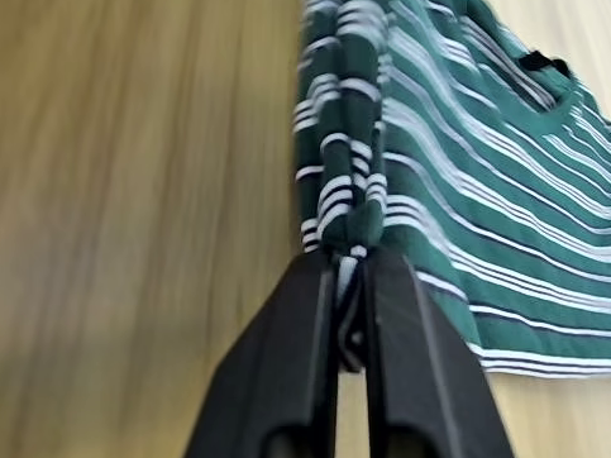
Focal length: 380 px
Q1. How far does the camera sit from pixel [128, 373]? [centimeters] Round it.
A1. approximately 11 centimeters

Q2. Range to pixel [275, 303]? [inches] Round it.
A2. approximately 3 inches

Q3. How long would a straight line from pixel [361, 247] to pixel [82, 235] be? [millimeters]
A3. approximately 80 millimeters

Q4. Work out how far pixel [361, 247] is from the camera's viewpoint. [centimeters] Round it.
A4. approximately 9 centimeters

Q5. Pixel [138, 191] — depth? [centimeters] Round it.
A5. approximately 12 centimeters

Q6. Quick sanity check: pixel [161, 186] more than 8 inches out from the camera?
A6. no

